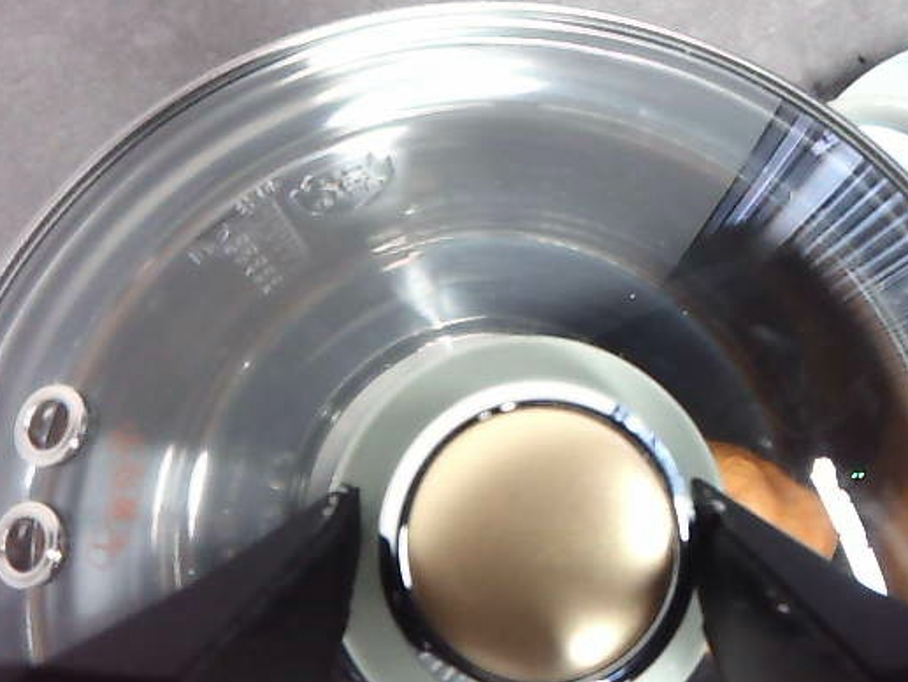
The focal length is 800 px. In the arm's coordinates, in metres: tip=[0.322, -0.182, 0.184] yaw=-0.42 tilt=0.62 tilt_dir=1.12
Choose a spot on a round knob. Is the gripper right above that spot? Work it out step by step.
Round knob: at (541, 544)
Spot straight below the gripper: (521, 508)
Offset right in the image ≈ 0.002 m
Offset up in the image ≈ -0.006 m
Image right, in the arm's axes = (cos(yaw), sin(yaw)) = (cos(-0.42), sin(-0.42)) = (0.913, -0.408)
Image up, in the arm's axes = (-sin(yaw), cos(yaw)) = (0.408, 0.913)
Move = offset right * image right + offset up * image up = 0.002 * (0.913, -0.408) + (-0.006) * (0.408, 0.913) = (-0.001, -0.006) m
Target = tip + move = (0.322, -0.182) + (-0.001, -0.006) = (0.321, -0.188) m
Length of the move = sqrt((-0.001)^2 + (-0.006)^2) = 0.006 m
Lined up (within 0.02 m)? 0.006 < 0.02, so yes
